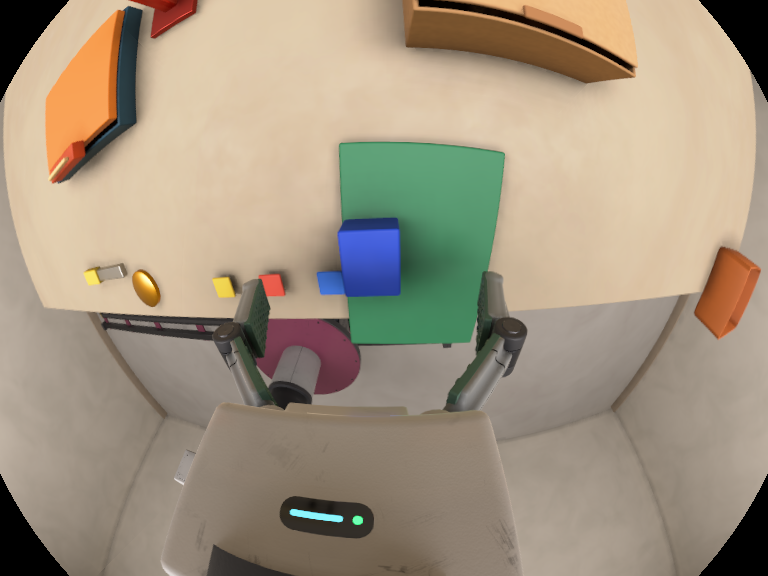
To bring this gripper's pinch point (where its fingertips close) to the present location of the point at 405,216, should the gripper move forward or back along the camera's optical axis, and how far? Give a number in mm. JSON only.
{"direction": "forward", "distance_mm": 25}

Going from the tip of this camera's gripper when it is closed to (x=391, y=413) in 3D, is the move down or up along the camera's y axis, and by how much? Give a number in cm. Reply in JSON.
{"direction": "down", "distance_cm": 3.2}

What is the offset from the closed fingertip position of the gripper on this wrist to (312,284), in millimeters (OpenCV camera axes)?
(-55, -5, 64)

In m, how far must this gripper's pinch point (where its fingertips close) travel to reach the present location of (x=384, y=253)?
0.027

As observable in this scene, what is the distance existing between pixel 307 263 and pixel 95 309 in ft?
1.547

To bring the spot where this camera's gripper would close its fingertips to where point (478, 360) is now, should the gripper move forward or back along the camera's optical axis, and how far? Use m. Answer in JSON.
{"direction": "back", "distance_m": 0.069}

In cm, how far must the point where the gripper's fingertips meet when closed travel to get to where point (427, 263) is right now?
6.5

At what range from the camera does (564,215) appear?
18.3 cm

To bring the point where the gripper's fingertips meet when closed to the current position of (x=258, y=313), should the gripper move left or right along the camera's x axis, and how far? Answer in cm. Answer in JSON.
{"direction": "left", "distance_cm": 6.1}

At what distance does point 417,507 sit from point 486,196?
0.618 ft

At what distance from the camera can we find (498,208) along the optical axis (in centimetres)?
17.7

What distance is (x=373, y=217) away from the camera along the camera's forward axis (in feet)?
0.602

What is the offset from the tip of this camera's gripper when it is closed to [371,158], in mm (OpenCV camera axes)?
(0, -91, 3)

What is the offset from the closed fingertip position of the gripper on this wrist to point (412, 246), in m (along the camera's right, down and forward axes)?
(0.031, -0.034, 0.037)

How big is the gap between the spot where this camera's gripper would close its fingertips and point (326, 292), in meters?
0.068

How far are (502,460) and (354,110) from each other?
250.2 centimetres

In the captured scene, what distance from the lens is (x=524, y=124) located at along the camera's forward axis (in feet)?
0.484

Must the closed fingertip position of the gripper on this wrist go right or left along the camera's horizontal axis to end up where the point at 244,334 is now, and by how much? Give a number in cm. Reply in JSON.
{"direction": "left", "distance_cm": 6.2}

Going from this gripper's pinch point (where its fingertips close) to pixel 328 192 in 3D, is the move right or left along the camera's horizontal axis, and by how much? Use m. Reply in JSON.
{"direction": "left", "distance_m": 0.033}

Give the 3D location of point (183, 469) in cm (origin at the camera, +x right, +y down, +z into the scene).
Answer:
(-50.6, 45.8, 39.0)
